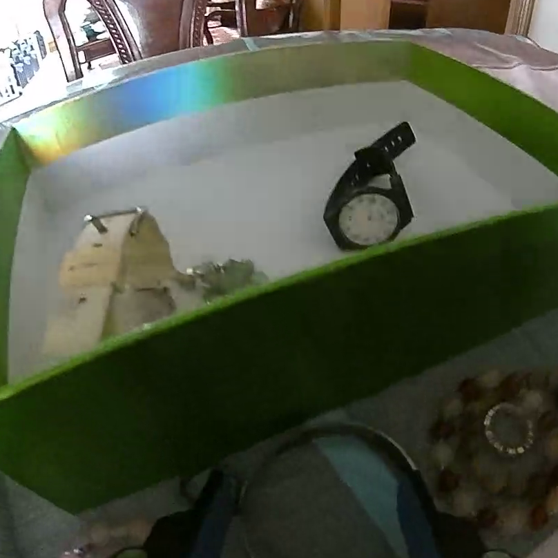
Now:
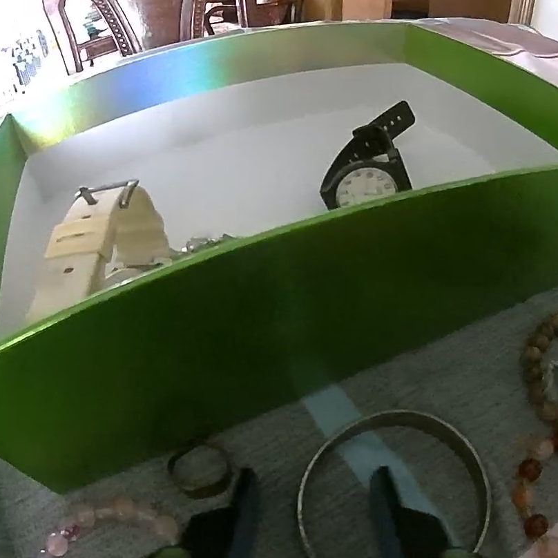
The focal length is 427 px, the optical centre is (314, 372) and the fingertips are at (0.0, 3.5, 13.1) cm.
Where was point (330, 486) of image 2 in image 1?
[333, 504]
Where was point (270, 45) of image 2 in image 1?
[273, 62]
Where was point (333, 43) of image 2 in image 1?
[336, 60]
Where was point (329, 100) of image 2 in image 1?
[331, 118]
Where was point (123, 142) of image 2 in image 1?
[128, 158]
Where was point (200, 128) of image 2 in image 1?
[205, 146]
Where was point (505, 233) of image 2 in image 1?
[505, 266]
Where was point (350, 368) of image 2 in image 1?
[354, 394]
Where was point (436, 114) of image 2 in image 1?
[436, 131]
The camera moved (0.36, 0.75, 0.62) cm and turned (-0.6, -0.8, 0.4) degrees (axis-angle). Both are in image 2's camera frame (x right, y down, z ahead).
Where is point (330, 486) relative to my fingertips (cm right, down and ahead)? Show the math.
Same point in image 1: (333, 504)
Lens distortion: too large to triangulate
Depth ≈ 12.9 cm
Right of the camera = (x - centre x) × depth / focal length = (330 - 314) × 12.9 / 427 = 0.5 cm
Down from the camera = (y - centre y) × depth / focal length = (486 - 372) × 12.9 / 427 = 3.4 cm
Offset = (right, down, depth) - fingertips = (0.5, 3.4, 12.9) - (0.0, 3.5, 13.1) = (0.5, -0.1, -0.2) cm
Between the fingers? yes
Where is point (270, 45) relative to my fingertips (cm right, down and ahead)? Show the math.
Same point in image 1: (273, 62)
Lens distortion: too large to triangulate
Depth ≈ 20.5 cm
Right of the camera ≈ -2.7 cm
Down from the camera ≈ -20.1 cm
Offset = (right, down, depth) - fingertips = (-2.7, -20.1, 20.5) - (0.0, 3.5, 13.1) = (-2.7, -23.6, 7.4) cm
Between the fingers? no
